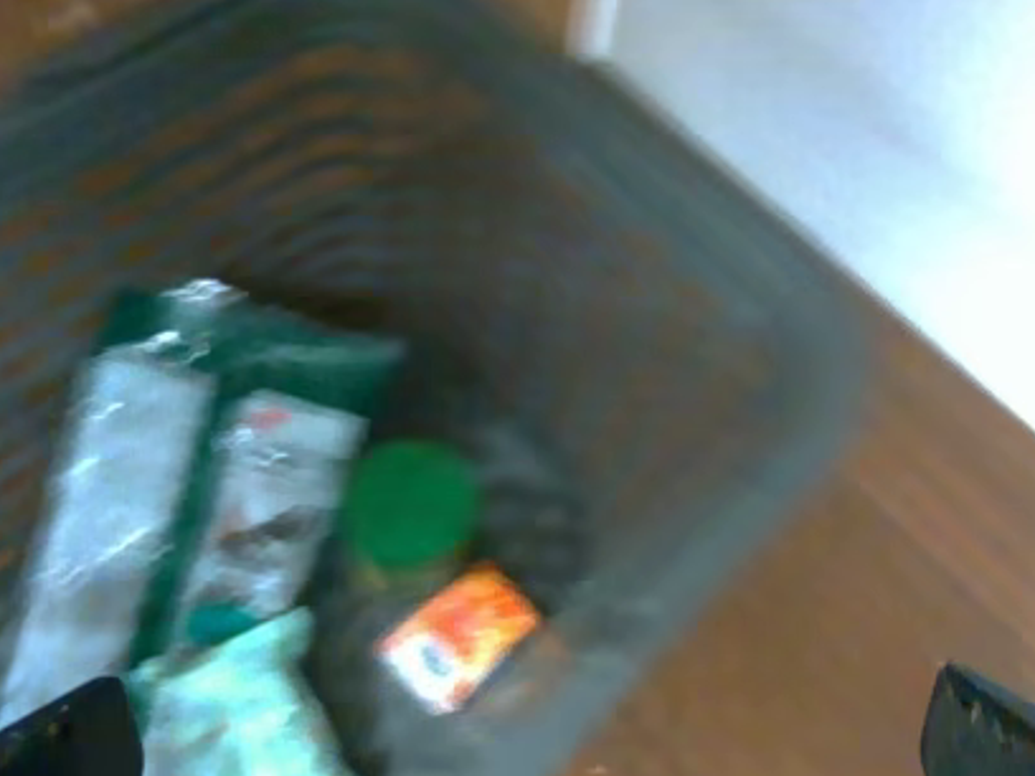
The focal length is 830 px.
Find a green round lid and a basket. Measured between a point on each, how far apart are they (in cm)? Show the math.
Green round lid: pixel (414, 490), depth ≈ 42.6 cm
Basket: pixel (313, 138), depth ≈ 40.6 cm
Offset in the image plane ≈ 18.2 cm
Depth offset = 42.6 - 40.6 = 2.0 cm
Distance = sqrt(offset in the image plane^2 + depth offset^2) = sqrt(18.2^2 + 2.0^2) = 18.3 cm
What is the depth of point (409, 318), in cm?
52.6
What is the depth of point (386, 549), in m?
0.41
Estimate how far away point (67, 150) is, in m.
0.32
